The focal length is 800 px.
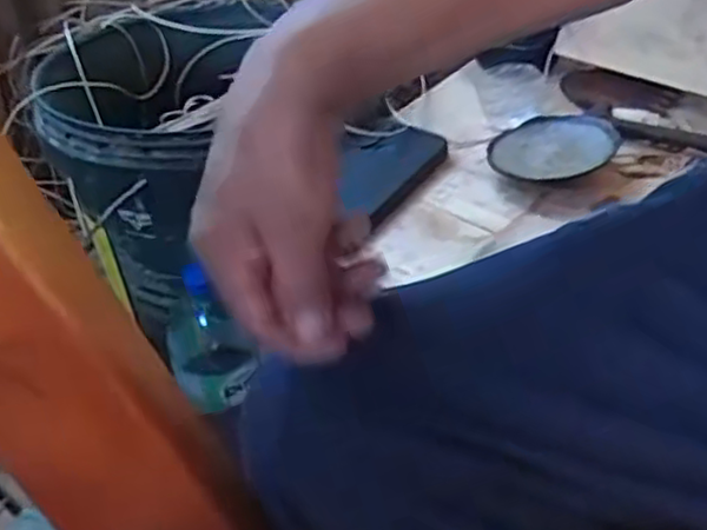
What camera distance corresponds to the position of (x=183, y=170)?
1.985 ft

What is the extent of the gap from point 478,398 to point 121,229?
42.3cm

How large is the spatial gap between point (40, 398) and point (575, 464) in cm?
22.0

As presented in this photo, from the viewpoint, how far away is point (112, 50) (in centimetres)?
78.9

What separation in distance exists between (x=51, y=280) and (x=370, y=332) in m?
0.137

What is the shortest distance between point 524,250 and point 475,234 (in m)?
0.156

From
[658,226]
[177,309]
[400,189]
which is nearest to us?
[658,226]

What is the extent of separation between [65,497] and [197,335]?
374mm

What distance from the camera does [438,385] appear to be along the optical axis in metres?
0.345

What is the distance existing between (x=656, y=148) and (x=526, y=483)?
15.19 inches

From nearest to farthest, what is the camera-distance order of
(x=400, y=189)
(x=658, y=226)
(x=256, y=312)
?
(x=256, y=312) < (x=658, y=226) < (x=400, y=189)

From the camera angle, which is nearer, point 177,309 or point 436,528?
point 436,528

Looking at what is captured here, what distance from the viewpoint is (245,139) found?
30.1 centimetres

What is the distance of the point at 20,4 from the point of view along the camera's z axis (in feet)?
3.635

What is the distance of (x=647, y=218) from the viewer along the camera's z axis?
395mm

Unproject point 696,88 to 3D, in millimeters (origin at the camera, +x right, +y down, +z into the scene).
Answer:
(287, -147, 661)

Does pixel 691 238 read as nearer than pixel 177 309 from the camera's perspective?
Yes

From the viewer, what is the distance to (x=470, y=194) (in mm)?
607

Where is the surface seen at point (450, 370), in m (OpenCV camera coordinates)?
(0.042, 0.046, 0.346)

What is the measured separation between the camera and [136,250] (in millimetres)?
687

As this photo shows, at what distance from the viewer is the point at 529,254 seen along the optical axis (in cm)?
40.2

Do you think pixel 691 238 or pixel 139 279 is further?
pixel 139 279

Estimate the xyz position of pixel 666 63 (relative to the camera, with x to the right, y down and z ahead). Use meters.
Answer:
(0.265, -0.171, 0.670)
